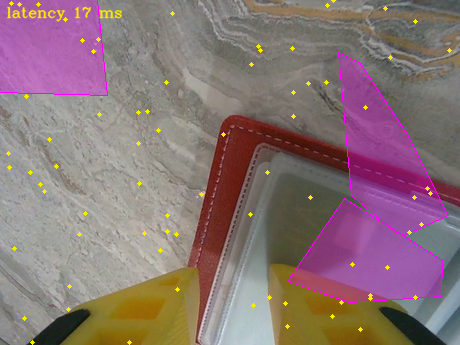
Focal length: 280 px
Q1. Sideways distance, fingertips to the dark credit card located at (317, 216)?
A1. Right 2.5 cm.

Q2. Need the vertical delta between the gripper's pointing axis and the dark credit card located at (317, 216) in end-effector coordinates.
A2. Up 2.4 cm.

